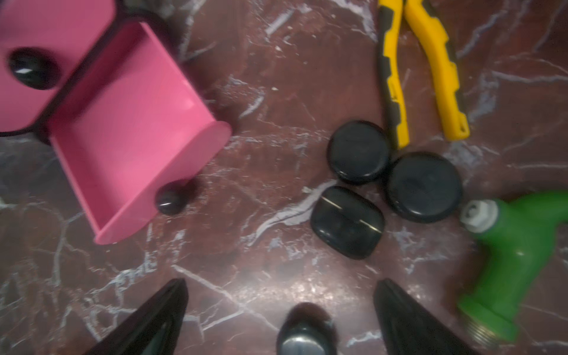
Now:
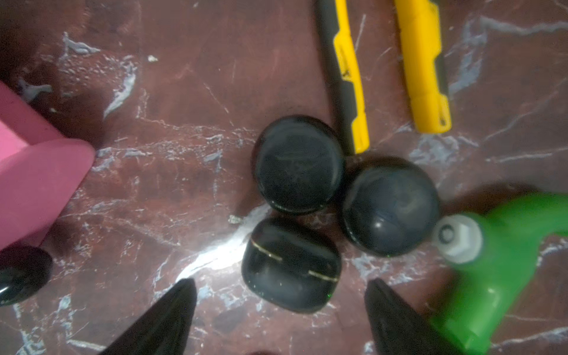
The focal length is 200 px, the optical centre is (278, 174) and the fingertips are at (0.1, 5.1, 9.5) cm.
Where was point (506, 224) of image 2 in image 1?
[524, 207]
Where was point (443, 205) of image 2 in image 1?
[470, 194]
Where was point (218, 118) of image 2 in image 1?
[307, 123]
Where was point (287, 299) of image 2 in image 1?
[341, 241]
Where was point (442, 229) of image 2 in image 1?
[469, 209]
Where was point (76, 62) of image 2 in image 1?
[232, 89]
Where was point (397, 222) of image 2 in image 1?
[428, 193]
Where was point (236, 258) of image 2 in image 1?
[303, 219]
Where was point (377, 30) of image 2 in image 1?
[417, 77]
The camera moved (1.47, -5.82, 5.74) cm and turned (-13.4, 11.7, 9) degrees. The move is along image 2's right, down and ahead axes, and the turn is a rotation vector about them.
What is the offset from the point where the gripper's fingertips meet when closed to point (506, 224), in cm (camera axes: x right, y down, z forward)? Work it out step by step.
Match in image 1: (524, 207)
Lens distortion: small
Without the rotation = (524, 207) rotated by (13.4, -11.7, -9) degrees = (441, 129)
Disparity in y = 129 - 224 = -95 px
Pixels from centre = 129 - 174 = -45 px
Depth = (focal length · move down - pixels from centre · move ahead) / disparity = (200 · (-5.82) - (-45) · 5.74) / (-95) = (-1164 - (-258.3)) / (-95) = -905.7 / (-95) = 9.5 cm
Right of the camera ≈ 10.8 cm
Down from the camera ≈ 2.2 cm
From the fingertips = (right, down, depth) - fingertips = (10.8, 2.2, 9.5) - (0.1, 5.1, 9.5) = (10.7, -2.9, 0.0) cm
If I closed now, would that point be between the fingertips? no
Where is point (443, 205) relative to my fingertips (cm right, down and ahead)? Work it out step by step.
Match in image 1: (470, 194)
Lens distortion: small
Without the rotation = (470, 194) rotated by (13.4, -11.7, -9) degrees = (404, 124)
Disparity in y = 124 - 205 = -81 px
Pixels from centre = 124 - 174 = -50 px
Depth = (focal length · move down - pixels from centre · move ahead) / disparity = (200 · (-5.82) - (-50) · 5.74) / (-81) = (-1164 - (-287)) / (-81) = -877 / (-81) = 10.8 cm
Right of the camera ≈ 8.9 cm
Down from the camera ≈ 1.5 cm
From the fingertips = (right, down, depth) - fingertips = (8.9, 1.5, 10.8) - (0.1, 5.1, 9.5) = (8.8, -3.6, 1.3) cm
If I closed now, would that point be between the fingertips? no
